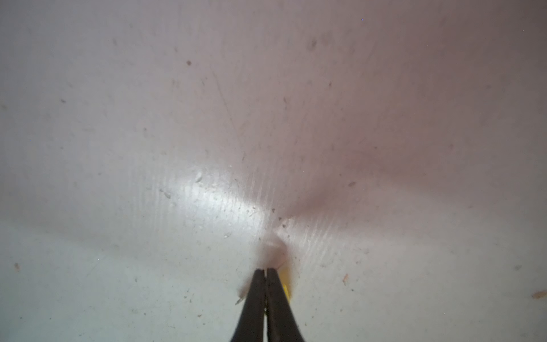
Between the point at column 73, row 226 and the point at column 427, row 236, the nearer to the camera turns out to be the point at column 427, row 236.
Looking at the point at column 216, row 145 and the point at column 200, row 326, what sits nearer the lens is the point at column 216, row 145.
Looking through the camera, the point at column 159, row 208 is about 11 cm away.
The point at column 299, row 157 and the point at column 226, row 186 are 4 cm apart.
